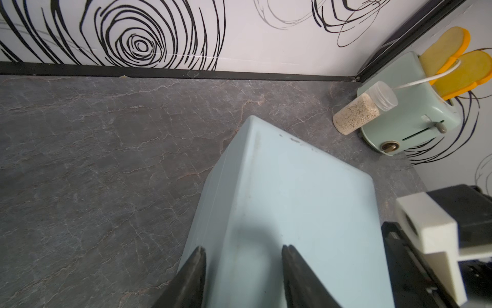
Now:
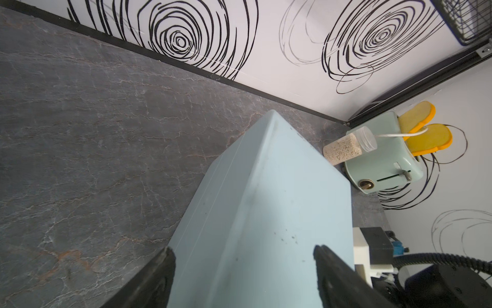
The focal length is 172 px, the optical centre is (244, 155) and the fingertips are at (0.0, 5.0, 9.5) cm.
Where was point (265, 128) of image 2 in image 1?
[243, 147]
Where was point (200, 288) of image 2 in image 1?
out of view
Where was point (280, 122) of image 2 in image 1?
[264, 132]
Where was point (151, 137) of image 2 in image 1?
[132, 171]
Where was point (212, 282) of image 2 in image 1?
out of view
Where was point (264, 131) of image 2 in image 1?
[243, 152]
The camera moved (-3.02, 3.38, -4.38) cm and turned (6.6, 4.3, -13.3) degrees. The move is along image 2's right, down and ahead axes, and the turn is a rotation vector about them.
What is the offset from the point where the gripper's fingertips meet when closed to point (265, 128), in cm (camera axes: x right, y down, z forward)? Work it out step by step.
In image 1: (243, 147)
Lens distortion: small
Corrected for the turn = (243, 147) rotated by (-6.6, -4.3, 13.3) degrees = (230, 165)
Shift in y = 165 - 128 = 37 px
Pixels from centre = 165 - 155 = 10 px
Depth = (focal length * move down - pixels from centre * move ahead) / shift = (172 * 3.38 - 10 * (-4.38)) / 37 = (581.36 - (-43.8)) / 37 = 625.16 / 37 = 16.9 cm
Right of the camera ≈ 2.0 cm
Down from the camera ≈ -2.5 cm
Offset = (right, down, depth) - fingertips = (2.0, -2.5, 16.9) - (0.0, 5.0, 9.5) = (2.0, -7.5, 7.4) cm
Between the fingers? no
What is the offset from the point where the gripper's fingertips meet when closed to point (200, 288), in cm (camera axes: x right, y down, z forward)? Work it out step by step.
In image 1: out of view, so can't triangulate
Estimated depth ≈ 9.8 cm
Right of the camera ≈ -2.5 cm
Down from the camera ≈ 7.1 cm
Offset = (right, down, depth) - fingertips = (-2.5, 7.1, 9.8) - (0.0, 5.0, 9.5) = (-2.5, 2.1, 0.3) cm
Between the fingers? no
